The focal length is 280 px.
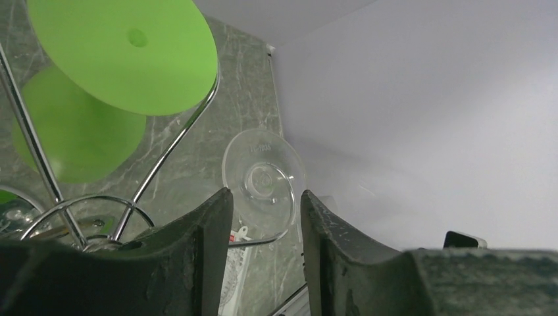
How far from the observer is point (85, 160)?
7.56 inches

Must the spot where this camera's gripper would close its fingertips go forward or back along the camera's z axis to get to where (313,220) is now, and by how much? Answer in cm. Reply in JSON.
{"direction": "back", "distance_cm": 4.9}

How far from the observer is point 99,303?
0.136 feet

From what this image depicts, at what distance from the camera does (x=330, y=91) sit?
0.782 metres

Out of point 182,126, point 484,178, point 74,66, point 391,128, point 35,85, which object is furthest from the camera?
point 391,128

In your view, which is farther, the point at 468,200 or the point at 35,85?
the point at 468,200

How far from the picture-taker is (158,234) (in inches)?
3.38

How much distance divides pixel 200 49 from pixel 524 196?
70.0 centimetres

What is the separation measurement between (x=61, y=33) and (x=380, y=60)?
0.715 metres

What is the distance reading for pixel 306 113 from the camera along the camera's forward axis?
32.64 inches

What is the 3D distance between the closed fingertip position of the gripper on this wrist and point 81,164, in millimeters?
137

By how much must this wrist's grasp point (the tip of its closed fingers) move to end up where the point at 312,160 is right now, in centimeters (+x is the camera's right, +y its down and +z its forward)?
(10.5, -1.4, 68.1)

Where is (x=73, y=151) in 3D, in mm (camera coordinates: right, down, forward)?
(-132, -6, 181)

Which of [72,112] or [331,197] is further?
[331,197]

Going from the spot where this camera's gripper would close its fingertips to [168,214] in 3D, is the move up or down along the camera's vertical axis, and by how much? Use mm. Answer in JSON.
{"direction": "down", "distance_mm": 77}

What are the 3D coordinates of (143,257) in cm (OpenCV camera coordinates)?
(-2.9, 2.1, 6.0)

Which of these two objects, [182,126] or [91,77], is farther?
[182,126]

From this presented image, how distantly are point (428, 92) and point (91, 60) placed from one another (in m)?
0.691

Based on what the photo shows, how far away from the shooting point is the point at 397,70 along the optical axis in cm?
68.1

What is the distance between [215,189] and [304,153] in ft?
1.116

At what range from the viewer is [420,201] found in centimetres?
67.4

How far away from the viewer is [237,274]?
594mm

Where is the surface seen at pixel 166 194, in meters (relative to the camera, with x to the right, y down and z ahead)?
(-0.195, 0.061, 0.494)

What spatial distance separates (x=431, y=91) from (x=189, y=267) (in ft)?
2.306

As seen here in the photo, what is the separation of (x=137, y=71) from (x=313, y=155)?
2.381ft

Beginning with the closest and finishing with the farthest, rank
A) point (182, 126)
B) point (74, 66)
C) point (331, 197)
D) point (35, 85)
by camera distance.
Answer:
point (74, 66) < point (35, 85) < point (182, 126) < point (331, 197)

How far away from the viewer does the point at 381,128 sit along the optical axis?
71.1cm
